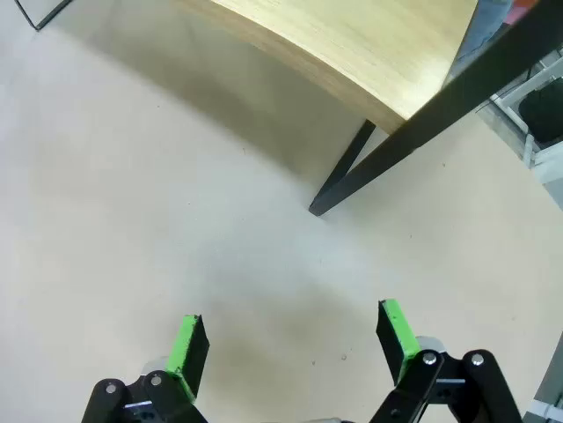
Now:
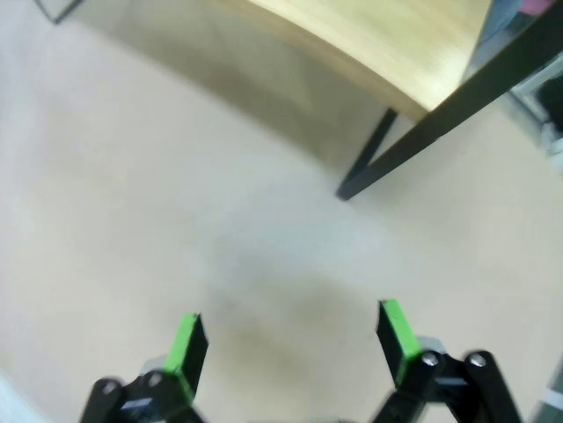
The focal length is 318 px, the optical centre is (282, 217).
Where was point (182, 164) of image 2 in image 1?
[154, 176]
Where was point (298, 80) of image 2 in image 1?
[275, 91]
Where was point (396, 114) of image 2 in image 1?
[373, 125]
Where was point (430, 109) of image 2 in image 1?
[407, 117]
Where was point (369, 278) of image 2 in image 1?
[345, 294]
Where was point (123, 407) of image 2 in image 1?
on the gripper
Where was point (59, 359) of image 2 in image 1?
[31, 373]
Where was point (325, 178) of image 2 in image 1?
[298, 192]
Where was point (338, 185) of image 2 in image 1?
[312, 199]
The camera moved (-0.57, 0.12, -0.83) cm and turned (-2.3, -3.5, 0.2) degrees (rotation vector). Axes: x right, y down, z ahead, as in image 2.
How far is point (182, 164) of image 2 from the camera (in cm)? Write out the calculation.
In image 1: (154, 176)
Lens distortion: too large to triangulate
Depth ~ 27.0 cm
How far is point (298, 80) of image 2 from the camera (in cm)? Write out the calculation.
In image 1: (275, 91)
Lens distortion: too large to triangulate
Depth ~ 28.8 cm
